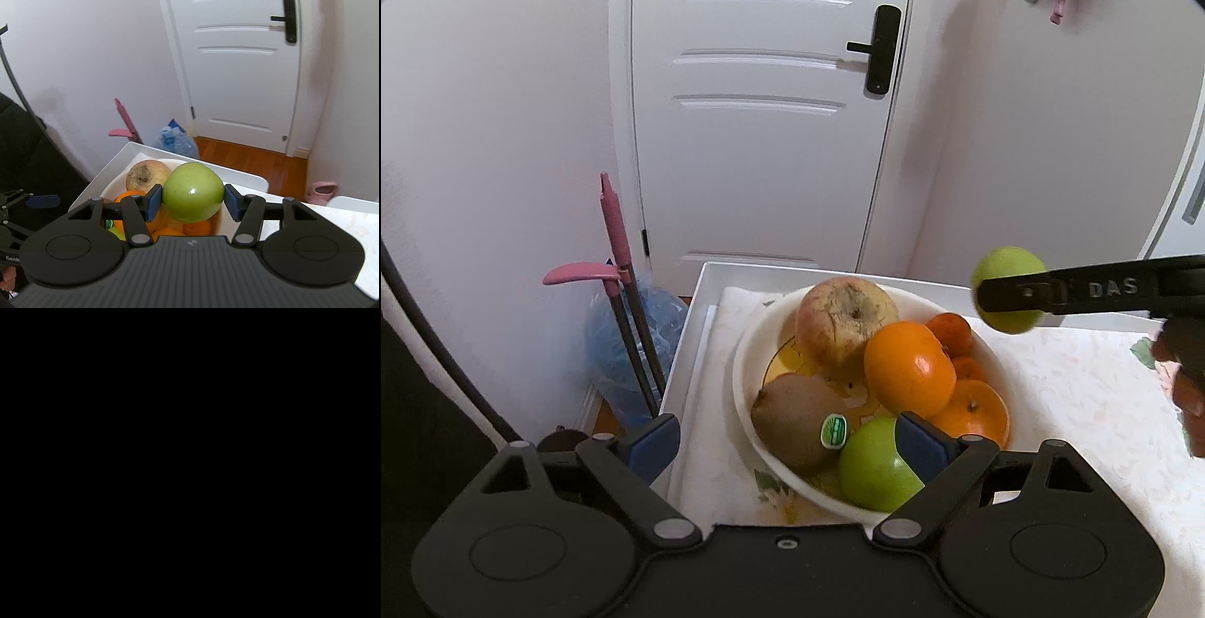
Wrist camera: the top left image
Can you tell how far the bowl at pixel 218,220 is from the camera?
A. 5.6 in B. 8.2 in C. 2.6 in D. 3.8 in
B
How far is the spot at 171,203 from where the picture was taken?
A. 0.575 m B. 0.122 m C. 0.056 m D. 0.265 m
B
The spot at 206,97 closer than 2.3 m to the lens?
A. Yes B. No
A
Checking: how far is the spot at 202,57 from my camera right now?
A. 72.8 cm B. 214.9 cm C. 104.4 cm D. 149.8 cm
C
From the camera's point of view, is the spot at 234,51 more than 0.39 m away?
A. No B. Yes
B
